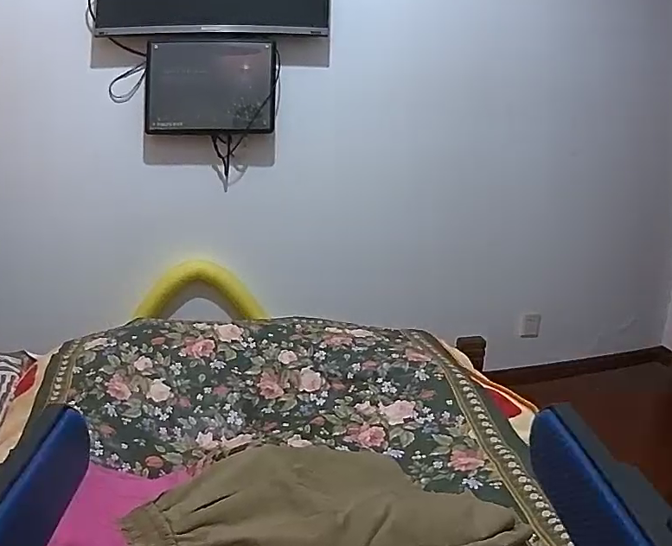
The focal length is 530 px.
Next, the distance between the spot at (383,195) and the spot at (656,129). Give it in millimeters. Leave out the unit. 1316
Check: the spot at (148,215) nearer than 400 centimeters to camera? Yep
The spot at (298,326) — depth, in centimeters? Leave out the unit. 106.3
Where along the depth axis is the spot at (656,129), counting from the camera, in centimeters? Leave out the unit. 196.9
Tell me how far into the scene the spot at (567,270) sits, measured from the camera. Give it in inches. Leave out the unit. 79.8
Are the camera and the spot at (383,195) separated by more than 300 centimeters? Nope
